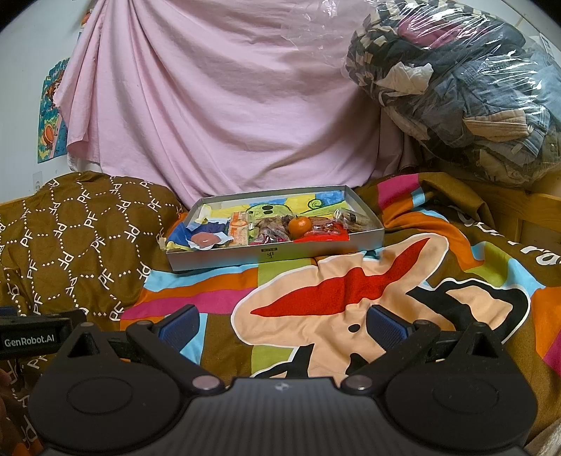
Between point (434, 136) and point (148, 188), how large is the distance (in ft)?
2.035

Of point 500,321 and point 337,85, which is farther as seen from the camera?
point 337,85

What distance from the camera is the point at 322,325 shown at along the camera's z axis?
31.7 centimetres

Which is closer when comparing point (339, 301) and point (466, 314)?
point (466, 314)

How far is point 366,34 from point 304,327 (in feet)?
1.756

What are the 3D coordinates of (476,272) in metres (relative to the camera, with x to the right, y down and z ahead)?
(0.240, 0.050, 0.249)

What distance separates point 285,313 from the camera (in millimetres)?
332

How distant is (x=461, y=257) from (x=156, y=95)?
75.4 cm

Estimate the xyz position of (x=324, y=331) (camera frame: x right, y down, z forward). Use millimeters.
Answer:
(56, 128, 304)

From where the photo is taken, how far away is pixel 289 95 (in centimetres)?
62.2

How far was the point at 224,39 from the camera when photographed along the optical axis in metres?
0.578

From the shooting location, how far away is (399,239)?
384mm

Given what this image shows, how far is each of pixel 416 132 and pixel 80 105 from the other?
0.893 meters

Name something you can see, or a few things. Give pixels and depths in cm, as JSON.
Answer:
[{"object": "red packet", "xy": [324, 236], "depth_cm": 38.7}, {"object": "patchwork cover", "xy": [336, 287], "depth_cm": 35.0}, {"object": "orange-striped wrapper", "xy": [239, 230], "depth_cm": 44.6}, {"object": "pink packet", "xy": [204, 239], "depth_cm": 40.9}, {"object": "shallow box", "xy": [274, 254], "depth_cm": 39.7}]

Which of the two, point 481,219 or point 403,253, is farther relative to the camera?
point 481,219

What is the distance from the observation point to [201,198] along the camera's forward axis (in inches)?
23.66

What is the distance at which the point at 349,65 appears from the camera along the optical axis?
0.475 m

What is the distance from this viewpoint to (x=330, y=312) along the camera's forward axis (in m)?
0.332
